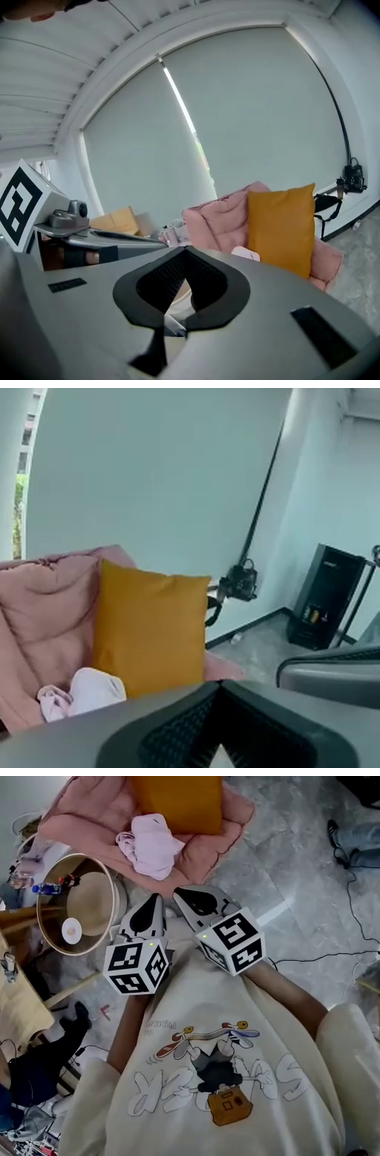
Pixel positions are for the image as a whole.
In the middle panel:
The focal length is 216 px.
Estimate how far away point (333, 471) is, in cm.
216.9
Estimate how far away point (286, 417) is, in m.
1.560
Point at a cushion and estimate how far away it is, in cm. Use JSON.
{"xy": [151, 633], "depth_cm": 62.4}
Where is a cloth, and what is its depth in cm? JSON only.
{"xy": [85, 694], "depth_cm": 44.3}
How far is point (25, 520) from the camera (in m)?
0.641
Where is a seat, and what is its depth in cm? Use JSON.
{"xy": [17, 619], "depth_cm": 45.5}
